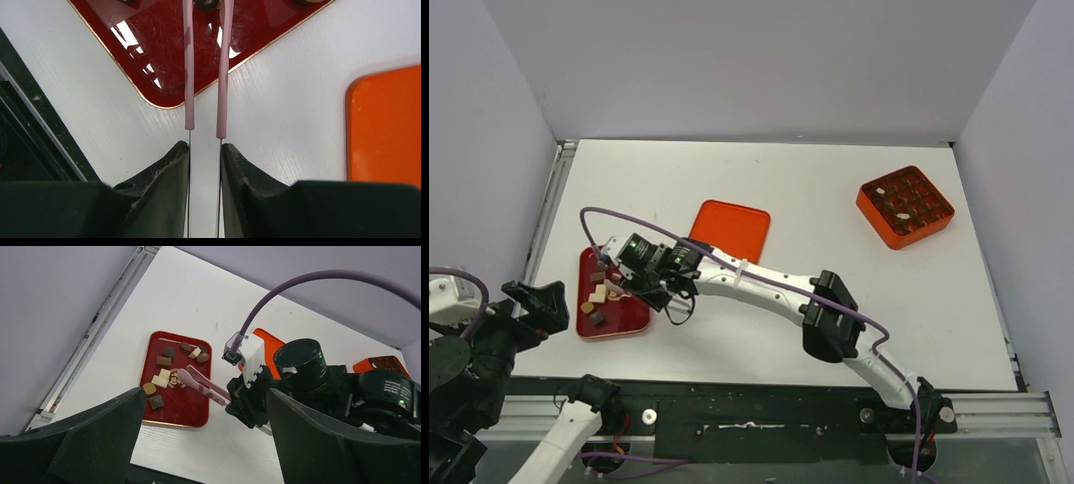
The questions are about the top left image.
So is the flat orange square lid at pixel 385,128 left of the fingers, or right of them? Right.
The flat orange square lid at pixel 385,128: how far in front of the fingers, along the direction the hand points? 66 mm.
